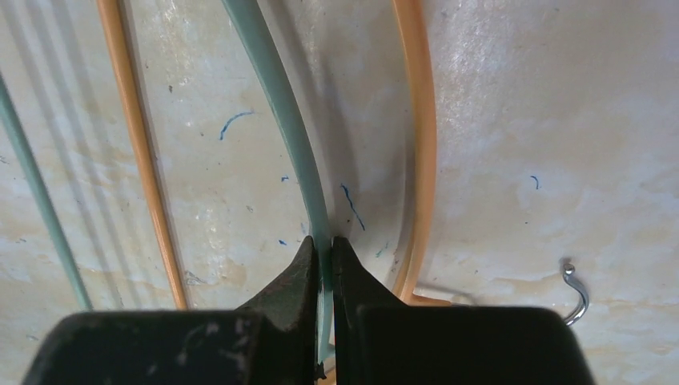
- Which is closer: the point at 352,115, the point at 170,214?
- The point at 352,115.
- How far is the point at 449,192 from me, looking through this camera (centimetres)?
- 13 cm.
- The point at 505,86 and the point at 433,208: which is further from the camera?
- The point at 433,208.
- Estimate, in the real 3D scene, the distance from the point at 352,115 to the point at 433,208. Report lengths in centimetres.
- 5 cm.
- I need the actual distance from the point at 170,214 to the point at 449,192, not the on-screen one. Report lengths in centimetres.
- 12 cm.
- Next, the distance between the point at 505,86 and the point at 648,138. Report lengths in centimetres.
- 5 cm.
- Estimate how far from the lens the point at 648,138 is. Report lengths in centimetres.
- 11 cm.
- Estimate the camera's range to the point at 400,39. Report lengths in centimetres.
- 10 cm.
